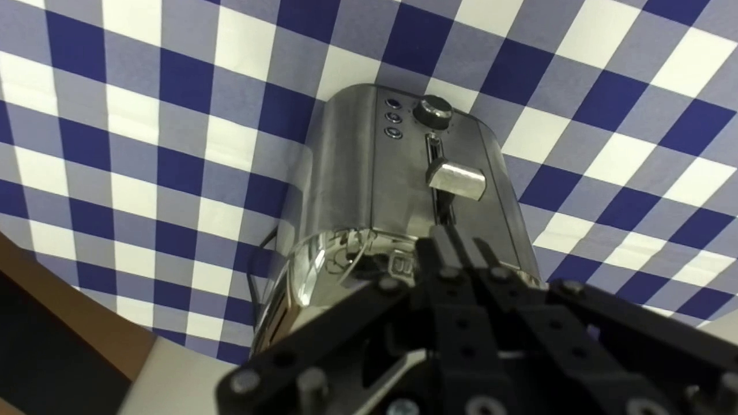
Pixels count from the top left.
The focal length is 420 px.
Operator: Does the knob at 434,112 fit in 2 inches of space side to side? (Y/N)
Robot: Y
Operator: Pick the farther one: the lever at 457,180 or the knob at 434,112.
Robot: The knob is more distant.
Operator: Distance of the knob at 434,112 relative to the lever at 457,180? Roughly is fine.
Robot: They're about 8 centimetres apart.
